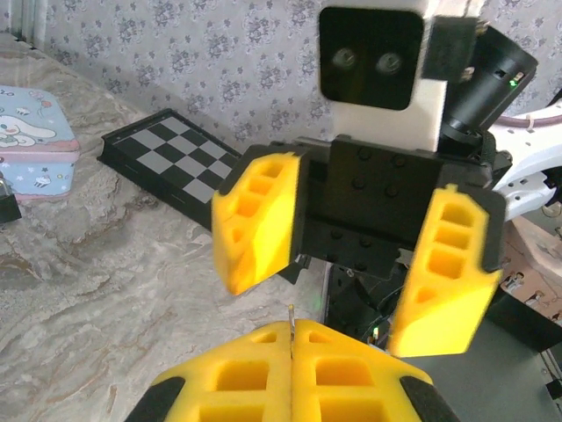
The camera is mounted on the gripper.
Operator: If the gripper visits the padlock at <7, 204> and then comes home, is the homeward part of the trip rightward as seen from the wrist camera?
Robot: Yes.
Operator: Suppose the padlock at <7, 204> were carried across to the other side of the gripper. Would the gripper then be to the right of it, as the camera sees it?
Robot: No.
